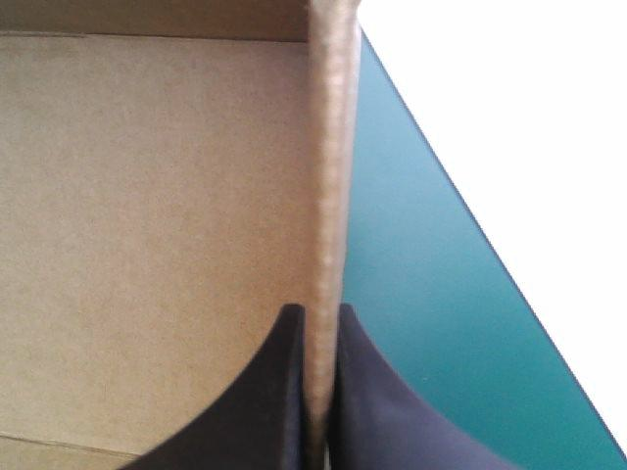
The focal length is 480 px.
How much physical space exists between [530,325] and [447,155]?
10.6 centimetres

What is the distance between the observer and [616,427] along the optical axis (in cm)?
27.7

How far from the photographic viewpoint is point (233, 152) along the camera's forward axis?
182mm

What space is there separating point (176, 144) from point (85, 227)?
2.01 inches

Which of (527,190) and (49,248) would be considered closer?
(49,248)

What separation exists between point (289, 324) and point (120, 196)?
114 mm

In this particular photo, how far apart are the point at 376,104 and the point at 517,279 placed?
0.12 metres

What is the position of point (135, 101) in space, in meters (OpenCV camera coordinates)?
(-0.066, -0.042, 0.183)

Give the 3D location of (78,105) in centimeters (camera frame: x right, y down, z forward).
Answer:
(-8.9, -4.1, 18.6)

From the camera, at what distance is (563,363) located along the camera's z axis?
0.901 feet

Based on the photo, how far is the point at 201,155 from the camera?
183 millimetres

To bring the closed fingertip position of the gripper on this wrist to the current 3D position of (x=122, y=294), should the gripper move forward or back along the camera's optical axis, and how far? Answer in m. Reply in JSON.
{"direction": "forward", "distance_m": 0.075}

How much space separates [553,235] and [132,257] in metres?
0.22

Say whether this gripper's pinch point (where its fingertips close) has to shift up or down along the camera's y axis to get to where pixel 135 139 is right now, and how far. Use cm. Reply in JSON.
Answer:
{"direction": "up", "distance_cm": 6.0}

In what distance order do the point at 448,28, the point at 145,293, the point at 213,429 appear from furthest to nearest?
the point at 448,28 > the point at 145,293 > the point at 213,429

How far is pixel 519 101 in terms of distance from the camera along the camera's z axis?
0.877 feet

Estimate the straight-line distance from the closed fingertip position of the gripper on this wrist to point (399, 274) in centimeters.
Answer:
15.4

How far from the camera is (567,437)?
0.905ft

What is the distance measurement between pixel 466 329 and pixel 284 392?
8.46 inches

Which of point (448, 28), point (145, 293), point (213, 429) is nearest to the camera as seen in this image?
point (213, 429)

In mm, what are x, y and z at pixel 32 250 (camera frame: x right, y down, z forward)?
(-114, 15, 199)

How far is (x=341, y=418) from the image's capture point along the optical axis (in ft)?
0.26

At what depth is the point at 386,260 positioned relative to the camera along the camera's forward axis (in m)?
0.27

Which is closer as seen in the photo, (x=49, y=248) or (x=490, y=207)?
(x=49, y=248)

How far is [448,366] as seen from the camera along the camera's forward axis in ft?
0.89

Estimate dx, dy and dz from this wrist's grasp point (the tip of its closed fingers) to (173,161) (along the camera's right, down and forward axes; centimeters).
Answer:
(-5.4, -5.2, 6.2)

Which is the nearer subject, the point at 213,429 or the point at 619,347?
the point at 213,429
